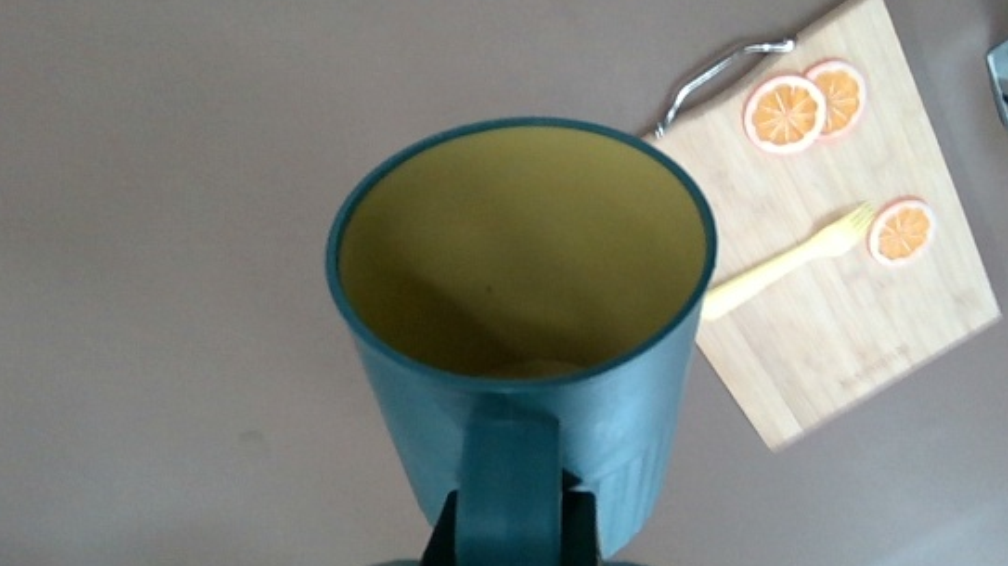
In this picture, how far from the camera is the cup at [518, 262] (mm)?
Around 193 millimetres.
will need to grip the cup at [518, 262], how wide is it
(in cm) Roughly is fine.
Around 7 centimetres.
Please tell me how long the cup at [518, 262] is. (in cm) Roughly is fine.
Around 11 centimetres.
